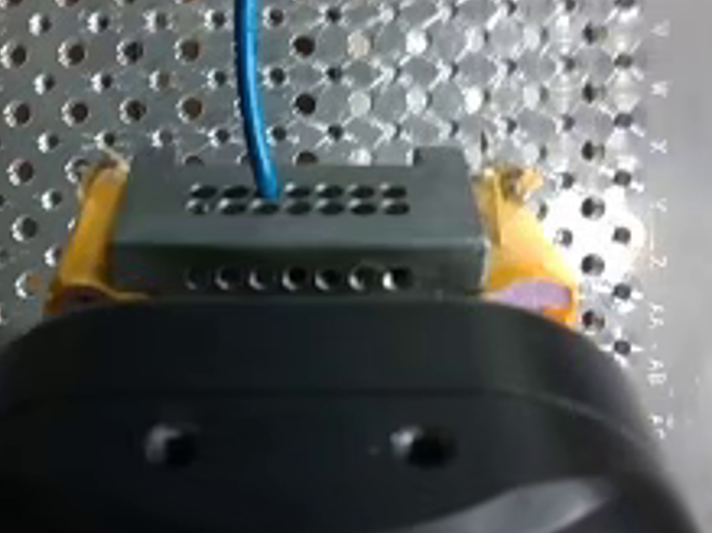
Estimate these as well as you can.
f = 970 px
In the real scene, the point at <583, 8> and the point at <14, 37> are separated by 19.6 cm, point to point.
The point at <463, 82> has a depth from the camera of 34.2 cm.
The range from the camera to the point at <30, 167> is 33.7 cm.
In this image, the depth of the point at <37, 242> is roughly 33.5 cm.
